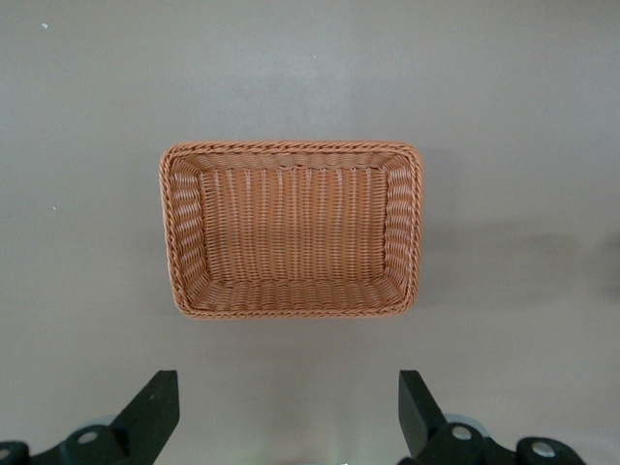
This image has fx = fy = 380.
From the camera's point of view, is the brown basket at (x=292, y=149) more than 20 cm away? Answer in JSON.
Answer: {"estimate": true}
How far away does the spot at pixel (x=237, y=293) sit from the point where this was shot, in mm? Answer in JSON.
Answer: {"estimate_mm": 564}
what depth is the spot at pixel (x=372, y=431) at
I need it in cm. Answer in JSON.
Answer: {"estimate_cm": 64.8}
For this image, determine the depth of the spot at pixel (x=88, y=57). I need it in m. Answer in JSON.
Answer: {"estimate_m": 0.502}
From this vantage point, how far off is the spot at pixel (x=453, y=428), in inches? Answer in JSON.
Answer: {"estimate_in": 4.2}
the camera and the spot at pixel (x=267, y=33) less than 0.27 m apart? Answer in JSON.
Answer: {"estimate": false}
